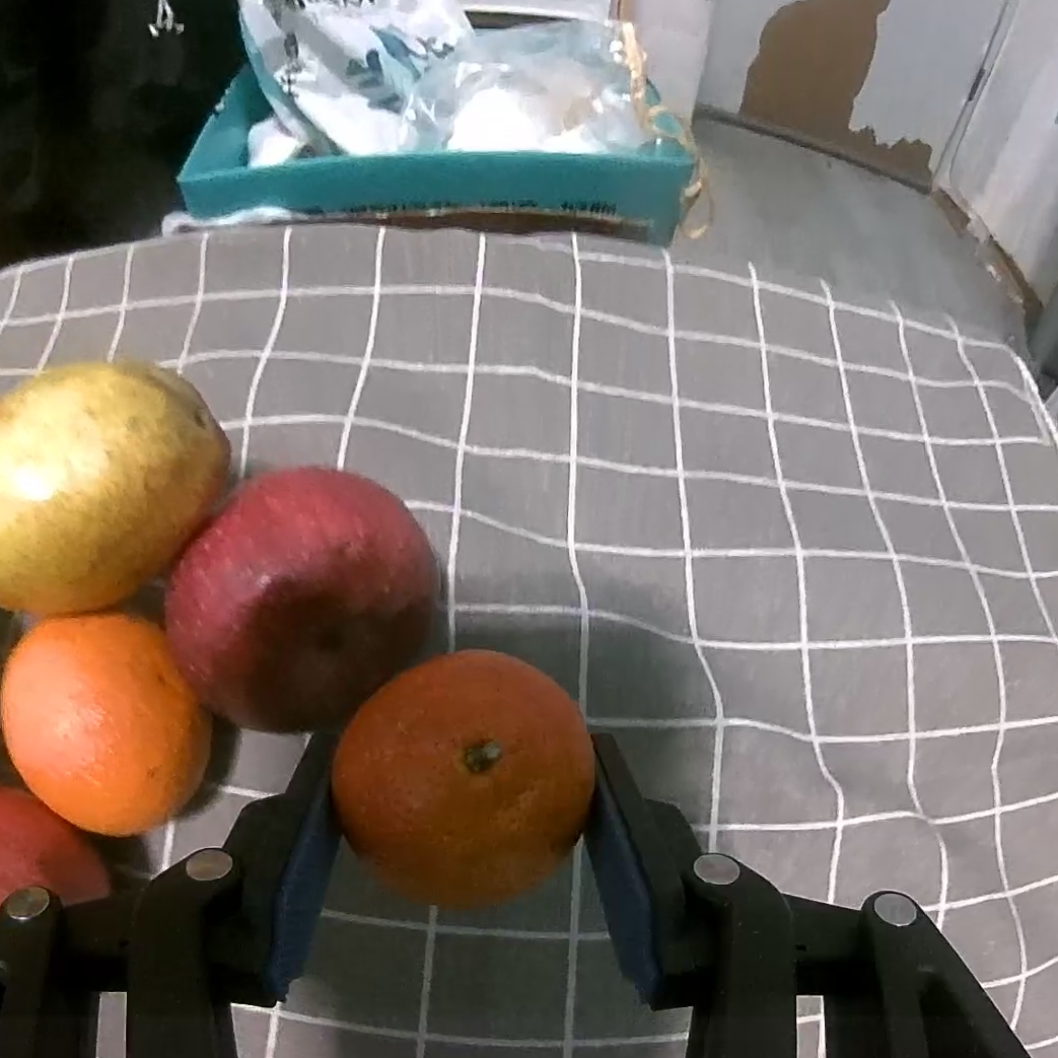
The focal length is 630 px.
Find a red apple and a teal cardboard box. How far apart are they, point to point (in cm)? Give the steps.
Red apple: at (304, 593), depth ≈ 13.6 cm
Teal cardboard box: at (631, 196), depth ≈ 34.6 cm
Difference across the image ≈ 30.4 cm
Depth difference = 34.6 − 13.6 = 21.0 cm
Distance = √(difference across the image² + depth difference²) = √(30.4² + 21.0²) = 36.9 cm
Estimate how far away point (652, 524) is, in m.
0.207
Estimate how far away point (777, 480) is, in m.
0.211
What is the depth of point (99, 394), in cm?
11.3
